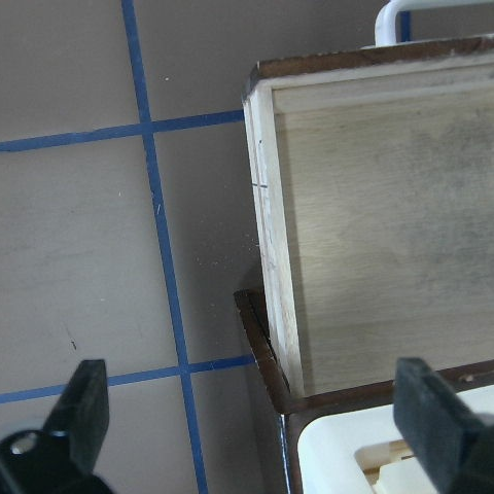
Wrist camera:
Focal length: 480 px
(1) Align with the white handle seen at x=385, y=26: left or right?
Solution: Right, no doubt.
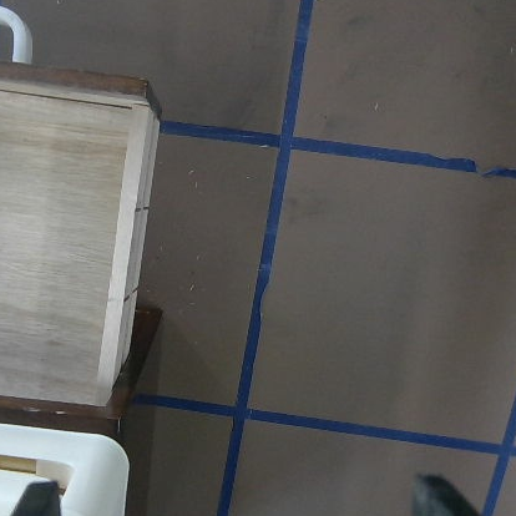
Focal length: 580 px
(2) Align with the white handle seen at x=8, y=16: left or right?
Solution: Left, no doubt.
